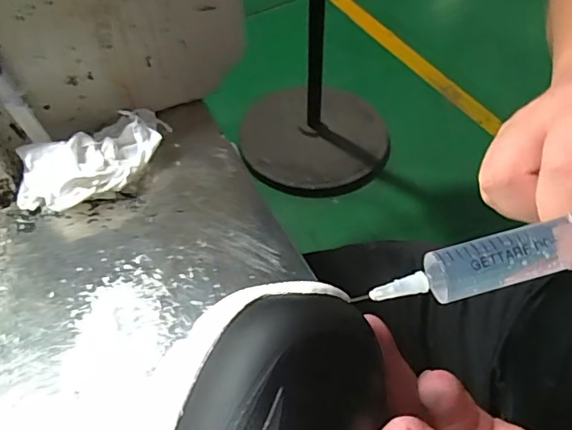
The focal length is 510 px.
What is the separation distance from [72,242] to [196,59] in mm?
168

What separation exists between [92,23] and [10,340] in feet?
0.68

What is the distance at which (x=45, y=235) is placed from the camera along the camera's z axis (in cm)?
34.5

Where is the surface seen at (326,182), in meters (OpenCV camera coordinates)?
(0.102, -0.083, 1.290)

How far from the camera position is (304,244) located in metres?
1.26

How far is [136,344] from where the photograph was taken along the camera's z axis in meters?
0.29

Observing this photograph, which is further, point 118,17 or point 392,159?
point 392,159

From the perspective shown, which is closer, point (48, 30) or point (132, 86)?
point (48, 30)

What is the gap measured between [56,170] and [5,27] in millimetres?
92

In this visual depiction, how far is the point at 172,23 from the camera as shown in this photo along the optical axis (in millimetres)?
372

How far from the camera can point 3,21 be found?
1.039ft

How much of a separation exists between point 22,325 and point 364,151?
1.10 meters

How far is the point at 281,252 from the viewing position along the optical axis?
33.5 centimetres

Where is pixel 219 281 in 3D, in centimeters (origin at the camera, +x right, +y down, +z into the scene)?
(-4.2, 4.1, 32.2)

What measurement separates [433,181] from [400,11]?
0.98m

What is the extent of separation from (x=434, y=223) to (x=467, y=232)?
0.262ft

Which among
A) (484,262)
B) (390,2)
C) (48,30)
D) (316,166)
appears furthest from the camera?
(390,2)

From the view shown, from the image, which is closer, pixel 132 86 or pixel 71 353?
pixel 71 353

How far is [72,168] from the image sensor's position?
34.8 centimetres

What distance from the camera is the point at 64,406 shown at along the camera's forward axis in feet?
0.91

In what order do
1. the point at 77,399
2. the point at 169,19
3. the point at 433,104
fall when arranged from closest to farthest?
the point at 77,399 → the point at 169,19 → the point at 433,104

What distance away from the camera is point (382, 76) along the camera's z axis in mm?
1528

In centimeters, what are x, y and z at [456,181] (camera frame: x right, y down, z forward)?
(42.7, -8.5, 129.3)
